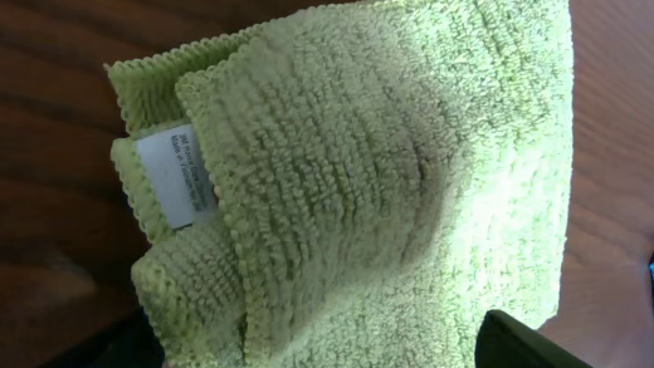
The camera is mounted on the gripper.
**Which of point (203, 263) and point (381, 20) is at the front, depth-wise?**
point (203, 263)

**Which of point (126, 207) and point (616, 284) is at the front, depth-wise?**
point (126, 207)

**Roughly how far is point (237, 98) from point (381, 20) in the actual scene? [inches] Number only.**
1.8

